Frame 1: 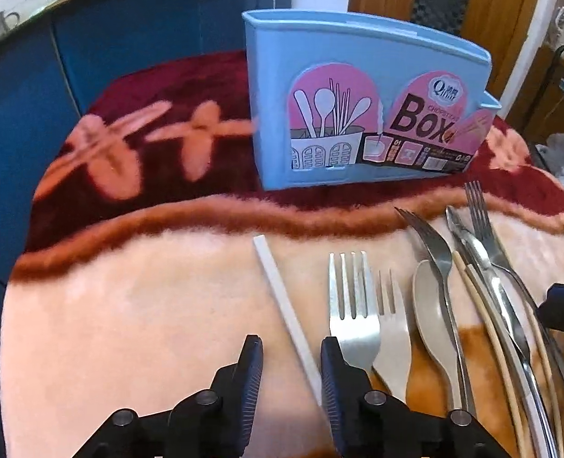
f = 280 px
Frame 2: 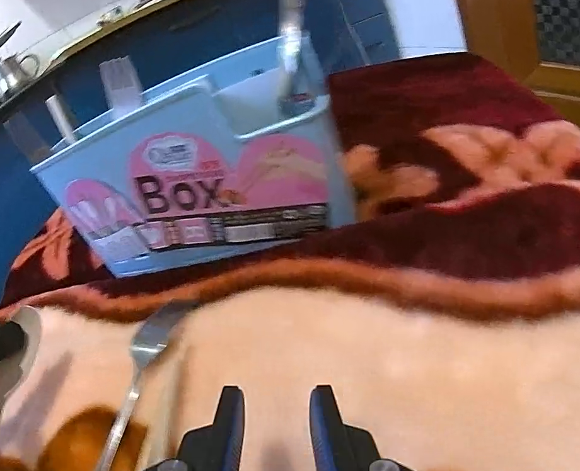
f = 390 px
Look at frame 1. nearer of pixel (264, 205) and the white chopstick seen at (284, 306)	The white chopstick seen at (284, 306)
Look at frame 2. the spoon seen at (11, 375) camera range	17.0 cm
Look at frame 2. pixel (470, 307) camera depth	15.2 cm
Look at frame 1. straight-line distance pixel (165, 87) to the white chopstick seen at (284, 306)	30.2 cm
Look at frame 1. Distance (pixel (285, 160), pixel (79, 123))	27.3 cm
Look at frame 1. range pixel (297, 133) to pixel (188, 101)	17.2 cm
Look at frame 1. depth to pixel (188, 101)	26.3 cm
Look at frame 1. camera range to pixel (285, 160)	17.0 cm
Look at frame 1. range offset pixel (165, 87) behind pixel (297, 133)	13.8 cm
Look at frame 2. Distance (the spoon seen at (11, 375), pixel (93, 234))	11.3 cm
